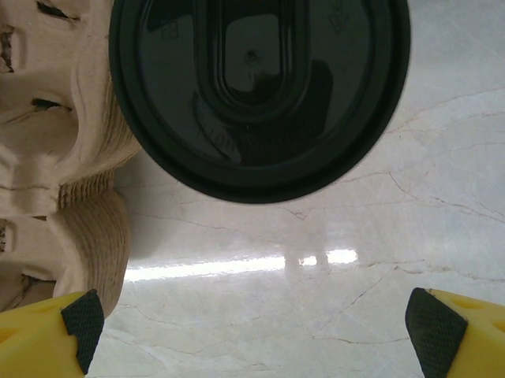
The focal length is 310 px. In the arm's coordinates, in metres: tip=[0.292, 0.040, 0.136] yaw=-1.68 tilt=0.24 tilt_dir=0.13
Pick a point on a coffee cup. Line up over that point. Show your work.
Coffee cup: at (260, 87)
Going straight down, the gripper lands at: (263, 200)
Gap right in the image: about 0.002 m
Gap up in the image: about 0.064 m
Image right, in the arm's axes = (cos(yaw), sin(yaw)) = (cos(-1.68), sin(-1.68)) = (-0.109, -0.994)
Image up, in the arm's axes = (-sin(yaw), cos(yaw)) = (0.994, -0.109)
Move = gap right * image right + gap up * image up = 0.002 * (-0.109, -0.994) + 0.064 * (0.994, -0.109) = (0.063, -0.009) m
Target = tip + move = (0.292, 0.040) + (0.063, -0.009) = (0.355, 0.031) m
Length of the move = sqrt(0.063^2 + (-0.009)^2) = 0.064 m
Lined up before the move (within 0.02 m)? 0.064 >= 0.02, so no
